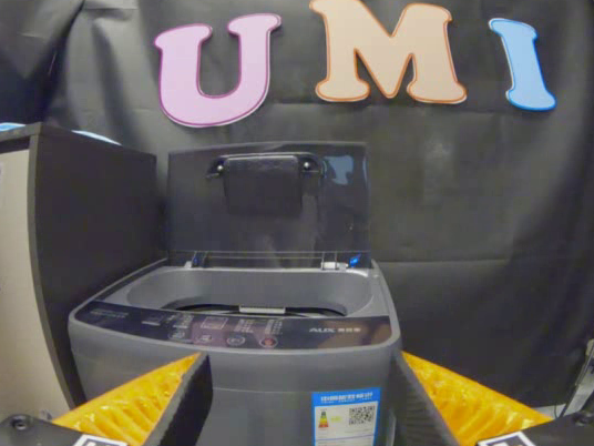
### What's the z-distance of the washing machine located at (256, 404) from the camera? In m, please. A rough figure will do. Tell me briefly.
I'd estimate 0.33 meters.

### Which is the more faraway one, the point at (368, 414) or the point at (345, 95)? Tell me briefly.
The point at (345, 95), I'd say.

### Can you tell me whether the point at (308, 294) or the point at (371, 356) is closer to the camera? Tell me briefly.
That would be the point at (371, 356).

### Tell me how far into the scene the point at (7, 226) sits, measured from the camera. In m, please. A rough figure will do. Tell me briefly.
Close to 0.34 meters.

### I'd like to know the distance between the washing machine located at (256, 404) and the point at (308, 294). In m, please. A rough figure will do. Tell me briefly.
Straight line: 0.34 meters.

### Distance between the point at (357, 205) and the point at (305, 160) please
In m, please. A rough figure will do. Tell me briefly.
Roughly 0.16 meters in a straight line.

### From this vantage point, how far off is the point at (305, 160)? In m, please. A rough figure will do. Tell me briefly.
Estimated at 0.76 meters.

